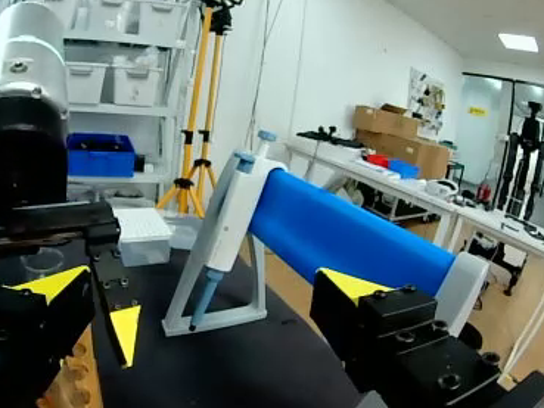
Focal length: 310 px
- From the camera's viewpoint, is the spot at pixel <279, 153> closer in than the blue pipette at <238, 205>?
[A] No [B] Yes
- [A]
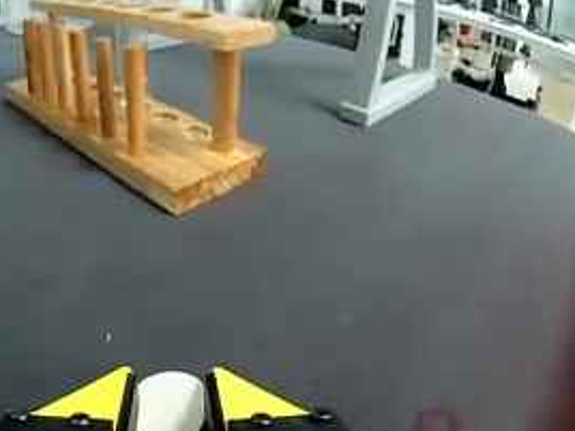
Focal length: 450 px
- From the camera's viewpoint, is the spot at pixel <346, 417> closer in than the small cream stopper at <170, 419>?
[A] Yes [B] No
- [B]
